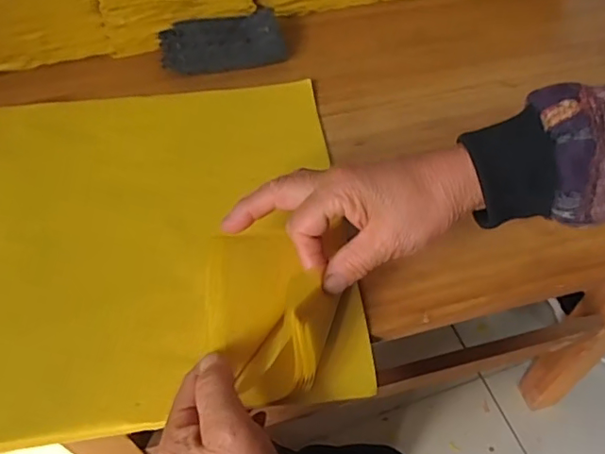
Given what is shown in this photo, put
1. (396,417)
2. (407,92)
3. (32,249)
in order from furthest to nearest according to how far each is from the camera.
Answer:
(396,417) > (407,92) > (32,249)

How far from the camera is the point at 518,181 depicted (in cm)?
31.8

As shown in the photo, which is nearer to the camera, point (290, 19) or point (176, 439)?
point (176, 439)

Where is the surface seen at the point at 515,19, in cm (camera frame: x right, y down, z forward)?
(22.4, -21.5, 57.6)

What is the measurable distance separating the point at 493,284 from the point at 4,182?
0.374 m

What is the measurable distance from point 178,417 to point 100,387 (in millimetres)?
65

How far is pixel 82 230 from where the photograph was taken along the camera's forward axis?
1.332 ft

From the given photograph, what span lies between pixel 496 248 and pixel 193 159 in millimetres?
248

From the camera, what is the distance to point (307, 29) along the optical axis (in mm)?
566

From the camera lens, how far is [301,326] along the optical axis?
0.985 ft

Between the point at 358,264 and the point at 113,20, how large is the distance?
0.347 meters

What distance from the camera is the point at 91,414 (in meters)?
0.317

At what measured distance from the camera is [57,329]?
35.9 centimetres

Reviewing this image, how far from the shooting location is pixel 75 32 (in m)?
0.516

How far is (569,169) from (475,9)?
14.05 inches

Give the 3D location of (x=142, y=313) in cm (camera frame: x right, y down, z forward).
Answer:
(-10.6, 5.9, 36.3)

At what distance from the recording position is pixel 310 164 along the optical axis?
45.0cm

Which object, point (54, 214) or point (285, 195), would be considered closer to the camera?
point (285, 195)

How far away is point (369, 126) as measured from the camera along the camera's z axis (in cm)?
47.6

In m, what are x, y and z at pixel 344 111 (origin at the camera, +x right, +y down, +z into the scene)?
(0.038, -0.100, 0.490)

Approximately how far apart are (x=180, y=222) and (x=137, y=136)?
0.330 feet

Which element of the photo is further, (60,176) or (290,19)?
(290,19)

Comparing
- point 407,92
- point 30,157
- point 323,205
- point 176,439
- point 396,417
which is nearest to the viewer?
point 176,439
